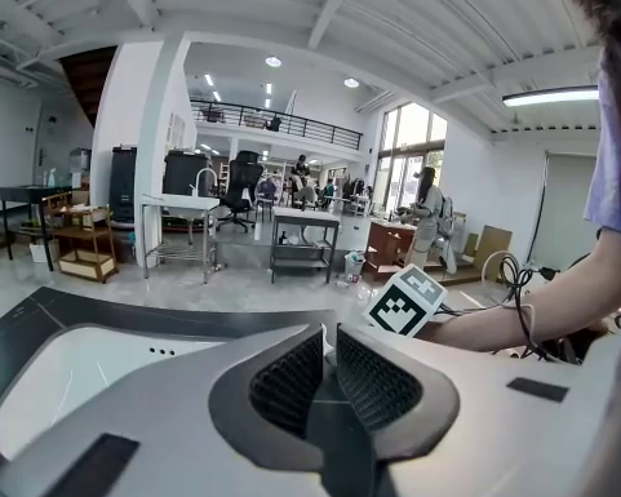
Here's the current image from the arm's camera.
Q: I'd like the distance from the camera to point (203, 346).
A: That's 0.33 m.
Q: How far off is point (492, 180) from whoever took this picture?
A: I'd say 2.65 m.
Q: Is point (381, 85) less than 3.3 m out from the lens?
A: yes
